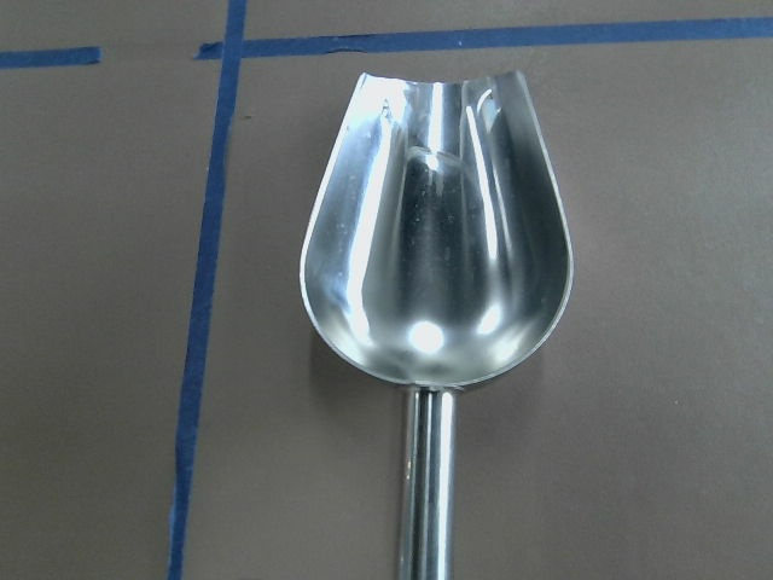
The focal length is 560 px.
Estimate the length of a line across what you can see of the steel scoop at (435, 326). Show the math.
Actual size ≈ 8.8 cm
Edges: (316, 327), (555, 325)
Apparent size = √((555 - 316)² + (327 - 325)²) = 239 px
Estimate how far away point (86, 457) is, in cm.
24.9
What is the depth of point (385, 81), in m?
0.250
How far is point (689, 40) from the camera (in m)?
0.254
